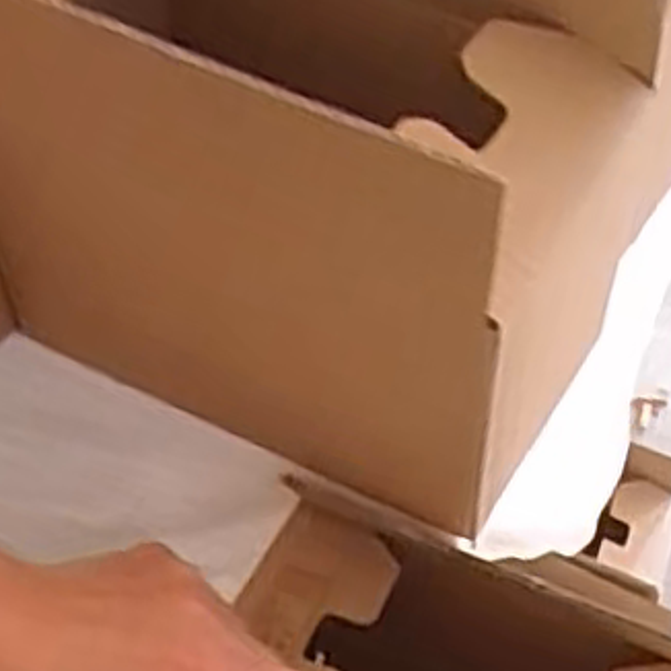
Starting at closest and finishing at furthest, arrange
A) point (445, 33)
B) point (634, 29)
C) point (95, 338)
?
point (634, 29)
point (445, 33)
point (95, 338)

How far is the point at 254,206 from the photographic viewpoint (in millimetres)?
477

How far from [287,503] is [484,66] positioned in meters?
0.247

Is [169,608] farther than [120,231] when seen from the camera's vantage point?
No

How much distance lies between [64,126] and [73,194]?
36mm

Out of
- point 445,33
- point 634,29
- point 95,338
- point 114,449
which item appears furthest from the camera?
point 114,449

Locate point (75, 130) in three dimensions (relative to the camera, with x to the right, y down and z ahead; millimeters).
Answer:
(-100, -79, 495)

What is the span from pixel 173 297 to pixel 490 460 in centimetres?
14.9

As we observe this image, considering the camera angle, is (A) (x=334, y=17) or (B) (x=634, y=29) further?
(A) (x=334, y=17)

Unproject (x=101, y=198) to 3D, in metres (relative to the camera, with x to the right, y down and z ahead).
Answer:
(-0.093, -0.055, 0.518)

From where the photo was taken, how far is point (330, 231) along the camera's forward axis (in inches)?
18.15

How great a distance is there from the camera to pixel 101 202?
52.0cm

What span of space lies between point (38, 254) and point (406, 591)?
22.4 centimetres

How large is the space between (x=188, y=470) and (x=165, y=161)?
19.0cm

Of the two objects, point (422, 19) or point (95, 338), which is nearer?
point (422, 19)

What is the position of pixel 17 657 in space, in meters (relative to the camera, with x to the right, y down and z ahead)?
(-0.111, 0.113, 0.459)

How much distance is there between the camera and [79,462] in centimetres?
67.1

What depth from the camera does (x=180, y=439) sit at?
0.604 meters

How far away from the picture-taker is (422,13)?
50.2 cm

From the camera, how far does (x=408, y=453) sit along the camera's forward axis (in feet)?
1.710

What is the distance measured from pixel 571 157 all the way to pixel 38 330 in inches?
10.26

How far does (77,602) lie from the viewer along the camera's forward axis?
46.7 cm

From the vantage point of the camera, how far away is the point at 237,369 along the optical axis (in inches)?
21.55
